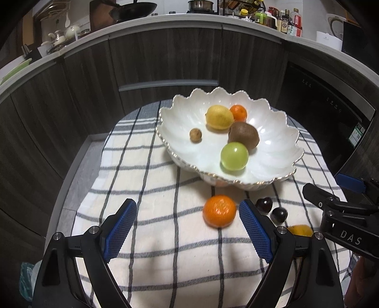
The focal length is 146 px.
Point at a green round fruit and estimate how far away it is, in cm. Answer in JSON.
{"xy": [234, 156], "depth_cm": 22.2}
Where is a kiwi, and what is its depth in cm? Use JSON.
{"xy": [243, 135], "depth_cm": 25.2}
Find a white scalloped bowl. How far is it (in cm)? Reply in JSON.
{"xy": [279, 132], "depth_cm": 28.2}
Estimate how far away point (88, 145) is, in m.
0.99
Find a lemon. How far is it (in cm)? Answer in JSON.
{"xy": [218, 117], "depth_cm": 29.1}
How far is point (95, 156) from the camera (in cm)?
94.7
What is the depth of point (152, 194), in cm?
22.9
